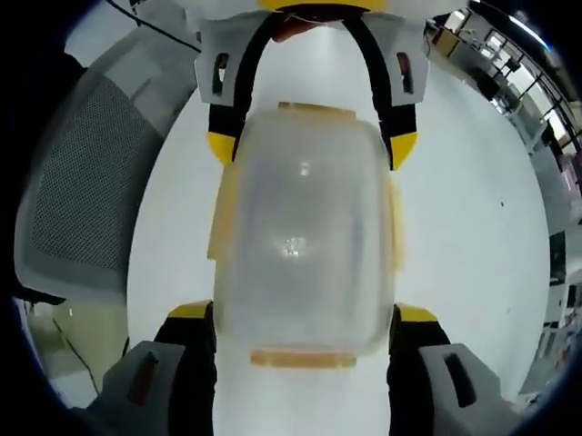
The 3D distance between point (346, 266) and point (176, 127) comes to 10.7 inches.
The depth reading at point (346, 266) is 4.6 inches.
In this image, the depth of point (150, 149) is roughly 8.3 inches.
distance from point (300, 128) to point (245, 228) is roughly 3.2 inches
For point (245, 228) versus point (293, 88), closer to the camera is point (245, 228).
